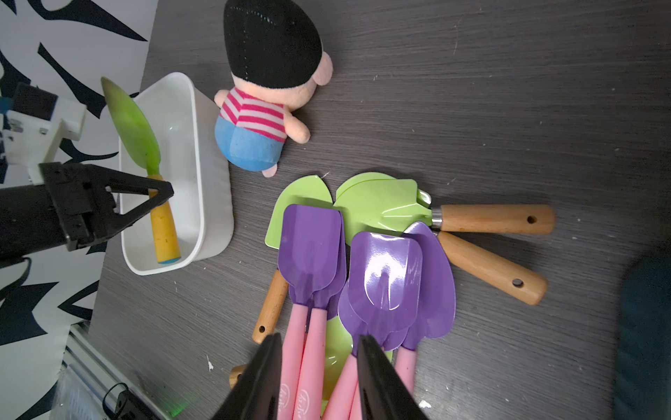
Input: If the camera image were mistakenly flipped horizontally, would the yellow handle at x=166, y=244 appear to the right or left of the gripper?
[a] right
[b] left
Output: [a] right
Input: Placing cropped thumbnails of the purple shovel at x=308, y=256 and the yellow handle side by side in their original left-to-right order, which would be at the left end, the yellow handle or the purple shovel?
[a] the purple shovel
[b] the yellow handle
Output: [b] the yellow handle
